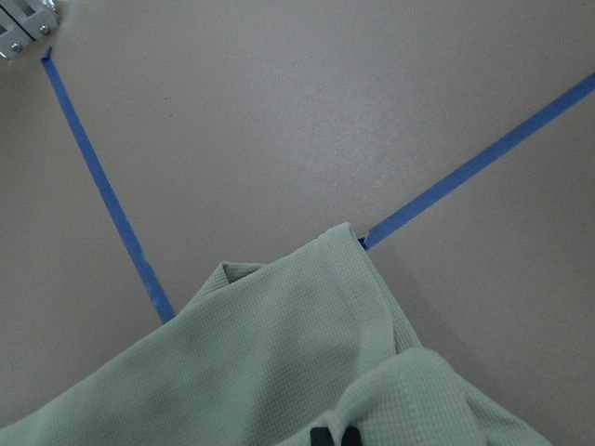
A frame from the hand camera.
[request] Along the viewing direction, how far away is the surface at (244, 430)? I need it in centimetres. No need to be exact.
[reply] 23 cm
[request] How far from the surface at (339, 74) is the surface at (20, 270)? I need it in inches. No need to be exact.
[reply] 11 in
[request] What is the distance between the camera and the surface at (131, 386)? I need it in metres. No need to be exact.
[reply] 0.25 m
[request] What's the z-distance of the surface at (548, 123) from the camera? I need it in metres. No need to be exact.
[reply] 0.27 m
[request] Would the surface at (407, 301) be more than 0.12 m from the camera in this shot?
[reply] yes
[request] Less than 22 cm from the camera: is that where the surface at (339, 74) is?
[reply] no
